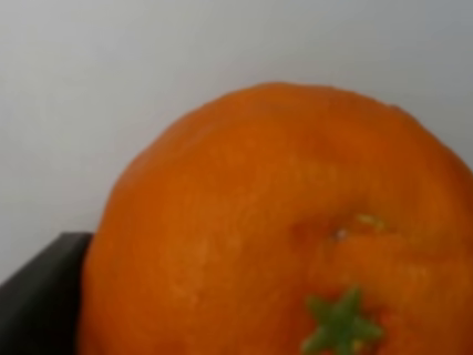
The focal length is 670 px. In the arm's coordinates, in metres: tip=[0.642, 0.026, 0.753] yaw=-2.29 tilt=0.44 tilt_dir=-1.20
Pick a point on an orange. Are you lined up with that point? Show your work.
Orange: pixel (306, 222)
Where the gripper would land: (307, 265)
Gap right in the picture: about -0.006 m
Gap up in the picture: about 0.012 m
Picture right, in the arm's axes = (cos(yaw), sin(yaw)) = (cos(-2.29), sin(-2.29)) = (-0.659, -0.752)
Picture up, in the arm's axes = (-sin(yaw), cos(yaw)) = (0.752, -0.659)
Move = gap right * picture right + gap up * picture up = -0.006 * (-0.659, -0.752) + 0.012 * (0.752, -0.659) = (0.013, -0.003) m
Target = tip + move = (0.642, 0.026) + (0.013, -0.003) = (0.655, 0.023) m
Distance to move = sqrt(0.013^2 + (-0.003)^2) = 0.013 m
Lined up (within 0.02 m)? 0.013 < 0.02, so yes
